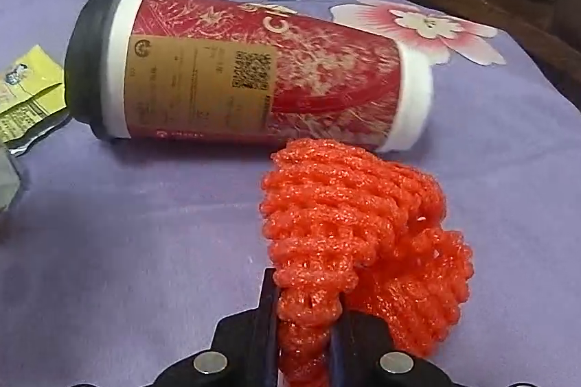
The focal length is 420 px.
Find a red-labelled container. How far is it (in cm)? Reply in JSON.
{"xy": [156, 64], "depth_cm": 17.6}
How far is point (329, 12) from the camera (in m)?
0.348
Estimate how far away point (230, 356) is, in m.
0.080
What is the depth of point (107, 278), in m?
0.165
